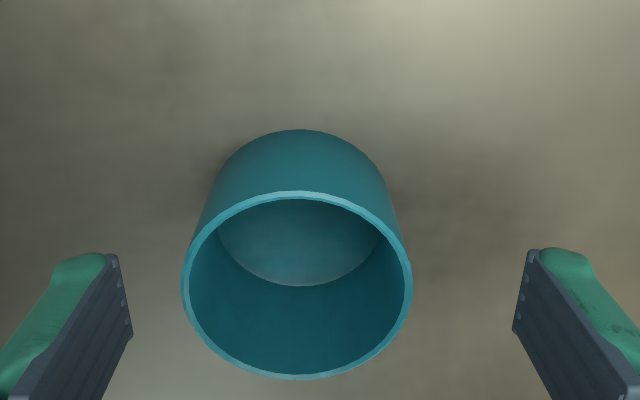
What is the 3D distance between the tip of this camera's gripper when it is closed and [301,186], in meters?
0.029

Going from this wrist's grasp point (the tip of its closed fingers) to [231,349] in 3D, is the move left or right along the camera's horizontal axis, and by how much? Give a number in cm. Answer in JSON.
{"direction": "left", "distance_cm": 2.9}

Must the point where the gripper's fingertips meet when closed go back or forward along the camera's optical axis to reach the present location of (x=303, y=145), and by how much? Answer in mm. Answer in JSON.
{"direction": "forward", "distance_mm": 38}

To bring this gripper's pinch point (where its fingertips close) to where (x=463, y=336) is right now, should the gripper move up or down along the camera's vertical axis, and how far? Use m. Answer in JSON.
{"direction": "down", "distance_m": 0.036}

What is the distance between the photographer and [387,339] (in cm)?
16.7

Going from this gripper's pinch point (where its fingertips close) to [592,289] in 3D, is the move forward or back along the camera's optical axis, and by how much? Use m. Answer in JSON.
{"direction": "back", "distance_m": 0.020}

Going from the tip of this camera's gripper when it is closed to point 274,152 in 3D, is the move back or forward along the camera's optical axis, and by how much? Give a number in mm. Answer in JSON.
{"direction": "forward", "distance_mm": 35}

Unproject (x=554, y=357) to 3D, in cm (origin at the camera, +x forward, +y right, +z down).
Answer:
(11.6, 5.0, 3.4)

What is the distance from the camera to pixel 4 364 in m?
0.095

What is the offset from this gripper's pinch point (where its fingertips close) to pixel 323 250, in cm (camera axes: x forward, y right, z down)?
(7.4, 0.0, -0.3)

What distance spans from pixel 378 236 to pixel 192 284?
0.075 m

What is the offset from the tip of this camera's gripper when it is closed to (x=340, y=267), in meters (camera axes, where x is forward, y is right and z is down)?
(0.078, 0.007, 0.004)

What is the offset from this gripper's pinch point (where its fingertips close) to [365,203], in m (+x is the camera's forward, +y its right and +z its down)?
(0.016, 0.012, -0.021)

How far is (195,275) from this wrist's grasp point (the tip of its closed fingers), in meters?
0.051

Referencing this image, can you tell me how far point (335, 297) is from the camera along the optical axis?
0.204m

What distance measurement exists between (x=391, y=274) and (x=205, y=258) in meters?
0.062

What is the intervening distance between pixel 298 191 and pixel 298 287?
8.0cm

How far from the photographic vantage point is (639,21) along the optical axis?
17.4 cm

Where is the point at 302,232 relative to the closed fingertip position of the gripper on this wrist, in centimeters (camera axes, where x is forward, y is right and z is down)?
(7.0, -0.8, -1.0)

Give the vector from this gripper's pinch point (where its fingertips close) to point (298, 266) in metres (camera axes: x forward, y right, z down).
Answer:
(0.077, -0.009, 0.004)
